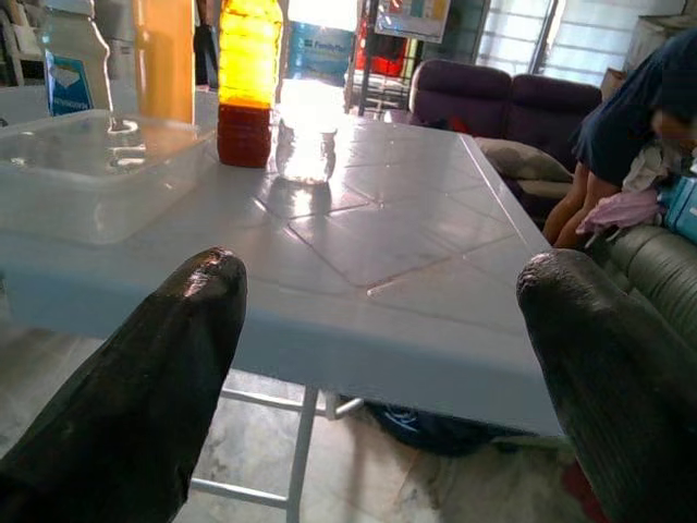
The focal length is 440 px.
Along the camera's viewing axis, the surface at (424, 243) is 14 inches out.
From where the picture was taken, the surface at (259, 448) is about 40 inches away.
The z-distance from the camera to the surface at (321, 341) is 9 inches.
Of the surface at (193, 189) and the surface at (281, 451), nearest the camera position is the surface at (193, 189).
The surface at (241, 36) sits 17 inches from the camera.
